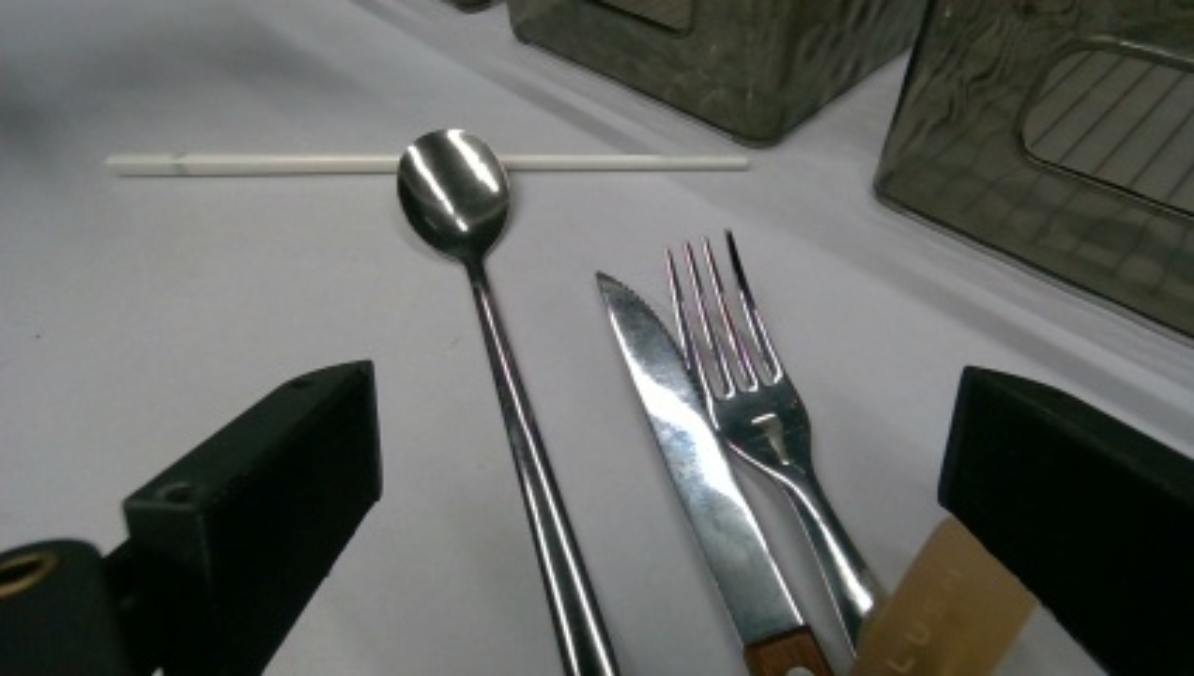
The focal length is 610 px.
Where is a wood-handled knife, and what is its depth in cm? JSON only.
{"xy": [781, 649], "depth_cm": 11.1}
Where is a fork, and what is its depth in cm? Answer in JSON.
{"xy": [753, 398], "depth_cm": 15.1}
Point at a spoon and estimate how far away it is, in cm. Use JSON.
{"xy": [454, 190], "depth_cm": 19.9}
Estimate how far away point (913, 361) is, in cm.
15.6
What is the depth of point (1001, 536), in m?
0.080
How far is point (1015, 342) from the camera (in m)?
0.158
